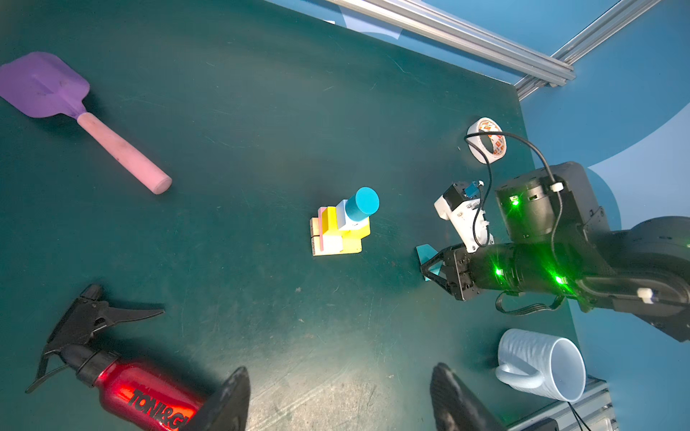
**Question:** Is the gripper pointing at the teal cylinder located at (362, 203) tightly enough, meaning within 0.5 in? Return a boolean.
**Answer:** False

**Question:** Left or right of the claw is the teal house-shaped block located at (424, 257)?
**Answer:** Right.

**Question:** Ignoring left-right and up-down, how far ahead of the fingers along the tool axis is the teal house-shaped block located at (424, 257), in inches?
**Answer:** Approximately 11.9 in.

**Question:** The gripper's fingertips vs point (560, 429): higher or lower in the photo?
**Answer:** Higher.

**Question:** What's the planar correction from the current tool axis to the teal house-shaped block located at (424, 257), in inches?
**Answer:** Right 6.0 in, down 5.1 in.

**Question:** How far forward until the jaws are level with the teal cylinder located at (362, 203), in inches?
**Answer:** Approximately 7.6 in.

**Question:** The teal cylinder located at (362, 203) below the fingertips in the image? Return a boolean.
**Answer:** False.

